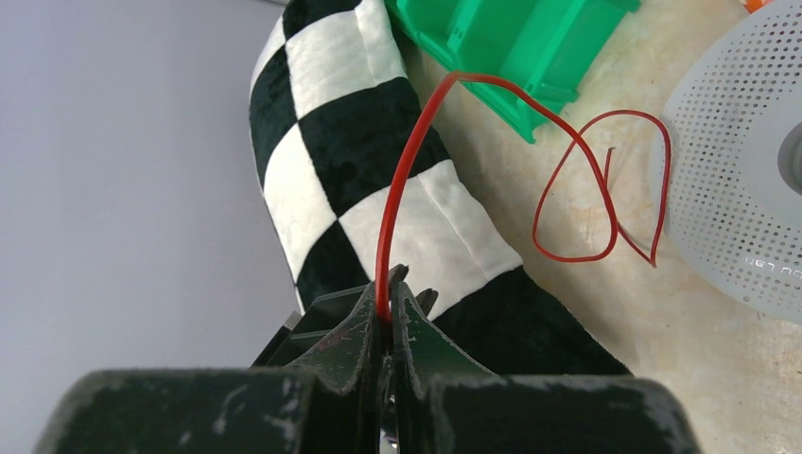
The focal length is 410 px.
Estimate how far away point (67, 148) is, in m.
0.674
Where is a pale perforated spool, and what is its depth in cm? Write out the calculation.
Pixel: (733, 108)
Edges: (732, 30), (732, 296)
Apparent size = 296 - 30 = 266 px
True size ≈ 17.1 cm
Distance from the camera = focal length · true size / apparent size = 410 · 17.1 / 266 = 26.4 cm
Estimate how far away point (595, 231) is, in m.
0.406
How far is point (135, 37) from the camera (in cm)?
72.7
